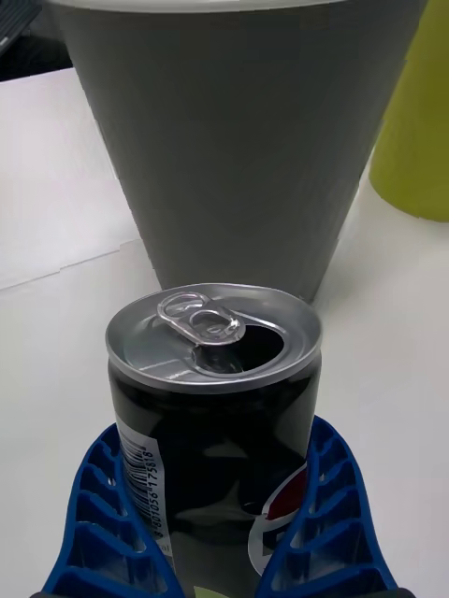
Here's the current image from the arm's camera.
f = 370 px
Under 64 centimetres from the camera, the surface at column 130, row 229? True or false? True
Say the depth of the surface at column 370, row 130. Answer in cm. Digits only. 19.6
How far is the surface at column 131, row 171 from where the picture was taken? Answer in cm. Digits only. 20.8
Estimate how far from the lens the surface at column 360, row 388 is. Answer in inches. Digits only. 10.7
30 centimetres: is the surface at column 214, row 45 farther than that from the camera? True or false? False
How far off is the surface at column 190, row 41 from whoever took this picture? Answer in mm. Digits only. 134
